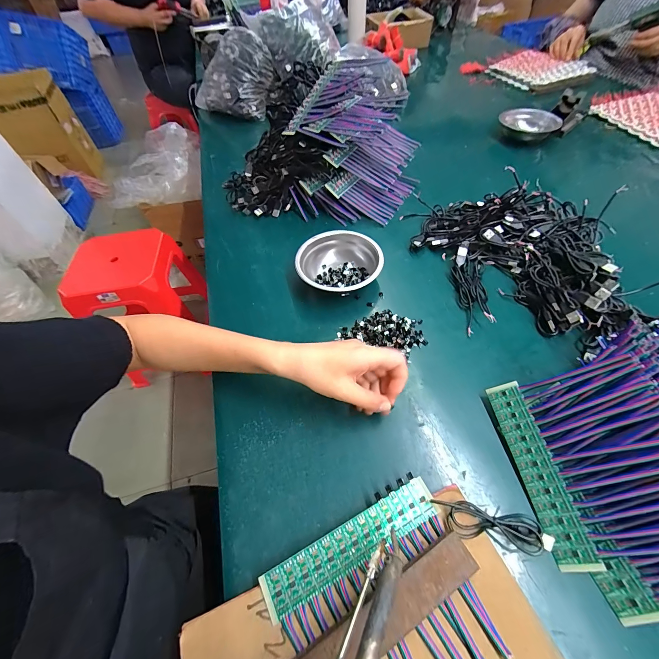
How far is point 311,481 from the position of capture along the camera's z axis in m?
0.31

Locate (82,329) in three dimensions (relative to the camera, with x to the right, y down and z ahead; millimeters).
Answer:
(-248, 0, 299)

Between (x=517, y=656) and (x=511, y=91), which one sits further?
(x=511, y=91)

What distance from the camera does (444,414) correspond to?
0.35 m

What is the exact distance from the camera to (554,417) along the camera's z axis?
0.30 m

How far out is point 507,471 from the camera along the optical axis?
0.31 meters

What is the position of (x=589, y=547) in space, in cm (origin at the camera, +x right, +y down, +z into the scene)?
(22.2, 18.7, 25.5)

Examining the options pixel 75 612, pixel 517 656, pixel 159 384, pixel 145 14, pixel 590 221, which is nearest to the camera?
pixel 75 612

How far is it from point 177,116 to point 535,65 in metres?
2.10

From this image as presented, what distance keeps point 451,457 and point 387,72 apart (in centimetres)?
95.6

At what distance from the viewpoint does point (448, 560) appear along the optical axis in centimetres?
23.9

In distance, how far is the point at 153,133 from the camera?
1.53m

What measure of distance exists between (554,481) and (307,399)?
0.26 metres

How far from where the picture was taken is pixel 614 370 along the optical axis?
0.27 metres

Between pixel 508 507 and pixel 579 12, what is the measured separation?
5.661 feet

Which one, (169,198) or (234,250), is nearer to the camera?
(234,250)

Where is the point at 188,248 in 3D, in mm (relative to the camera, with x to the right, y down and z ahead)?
(-726, -418, 1532)

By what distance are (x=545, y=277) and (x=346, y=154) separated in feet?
1.31

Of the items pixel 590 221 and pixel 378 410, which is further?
pixel 590 221

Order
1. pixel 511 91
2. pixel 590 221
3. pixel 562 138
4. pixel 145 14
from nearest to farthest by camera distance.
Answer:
pixel 590 221
pixel 562 138
pixel 511 91
pixel 145 14

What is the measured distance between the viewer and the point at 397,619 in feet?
0.72

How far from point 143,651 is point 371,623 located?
0.693ft

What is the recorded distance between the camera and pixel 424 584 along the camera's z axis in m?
0.23
